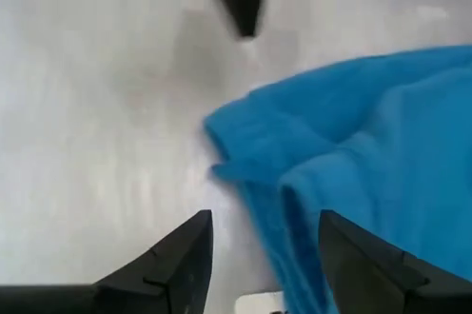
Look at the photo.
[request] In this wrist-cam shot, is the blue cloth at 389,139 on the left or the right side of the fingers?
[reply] right
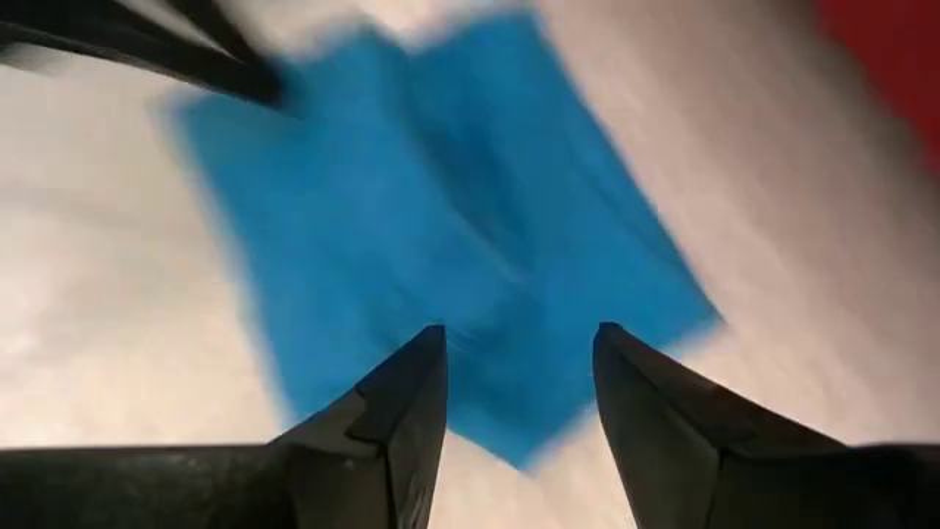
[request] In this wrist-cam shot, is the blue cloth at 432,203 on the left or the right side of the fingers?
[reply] left
